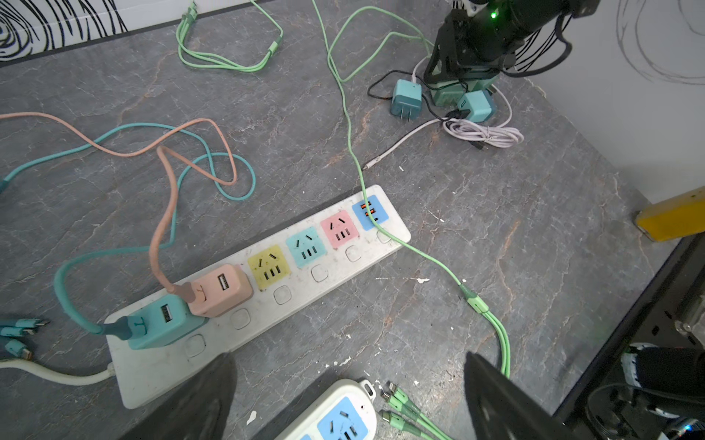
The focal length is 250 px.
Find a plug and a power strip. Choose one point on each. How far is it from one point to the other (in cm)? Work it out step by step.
Plug: pixel (224, 288), depth ≈ 20.1 cm
Power strip: pixel (150, 370), depth ≈ 21.0 cm
Difference across the image ≈ 9.6 cm
Depth difference = 21.0 - 20.1 = 0.9 cm
Total distance = sqrt(difference across the image^2 + depth difference^2) = sqrt(9.6^2 + 0.9^2) = 9.6 cm
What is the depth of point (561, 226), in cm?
36.0
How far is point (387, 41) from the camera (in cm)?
45.0
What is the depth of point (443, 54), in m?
0.341
